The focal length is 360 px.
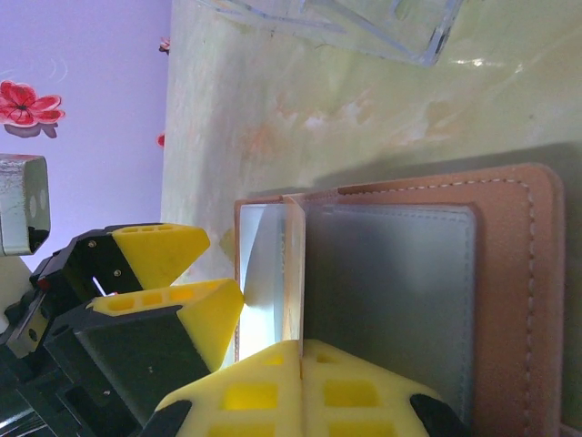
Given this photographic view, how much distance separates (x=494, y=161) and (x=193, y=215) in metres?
0.31

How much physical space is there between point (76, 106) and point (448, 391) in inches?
28.27

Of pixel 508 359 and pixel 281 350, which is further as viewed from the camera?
pixel 281 350

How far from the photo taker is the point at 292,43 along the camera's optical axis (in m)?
0.15

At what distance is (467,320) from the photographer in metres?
0.07

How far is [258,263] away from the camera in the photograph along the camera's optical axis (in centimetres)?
15.9

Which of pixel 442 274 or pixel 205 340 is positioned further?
pixel 205 340

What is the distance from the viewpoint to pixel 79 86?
2.006 feet

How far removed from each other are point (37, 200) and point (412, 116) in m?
0.17

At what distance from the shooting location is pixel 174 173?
47.3cm

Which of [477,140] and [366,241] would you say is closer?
[477,140]

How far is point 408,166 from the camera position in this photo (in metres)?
0.09

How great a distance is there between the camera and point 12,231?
15.2 cm

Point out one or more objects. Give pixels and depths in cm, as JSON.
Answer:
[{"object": "card holder", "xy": [505, 299], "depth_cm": 6.2}]

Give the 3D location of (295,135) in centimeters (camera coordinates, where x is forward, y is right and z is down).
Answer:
(14.9, 0.1, -3.5)

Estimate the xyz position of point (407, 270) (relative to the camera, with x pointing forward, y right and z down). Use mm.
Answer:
(83, 27, 12)

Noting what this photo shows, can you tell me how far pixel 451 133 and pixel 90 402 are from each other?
16.3 centimetres

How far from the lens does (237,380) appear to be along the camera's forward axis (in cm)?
7.1
